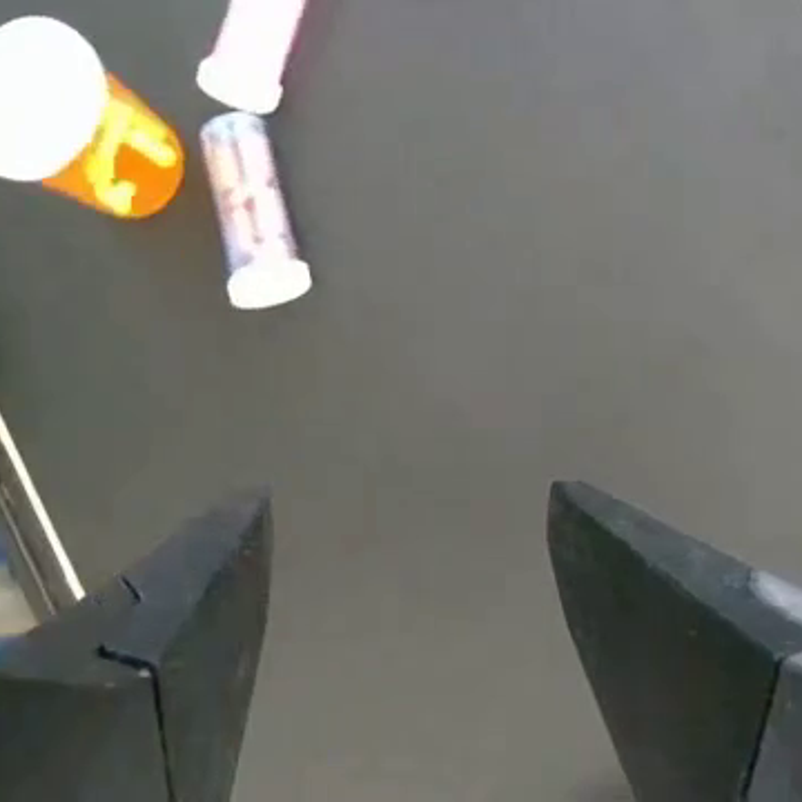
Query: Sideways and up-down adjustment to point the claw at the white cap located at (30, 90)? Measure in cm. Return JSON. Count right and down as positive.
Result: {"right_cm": -10.6, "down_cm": -6.5}
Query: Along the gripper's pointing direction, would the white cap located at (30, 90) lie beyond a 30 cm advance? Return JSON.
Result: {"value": false}
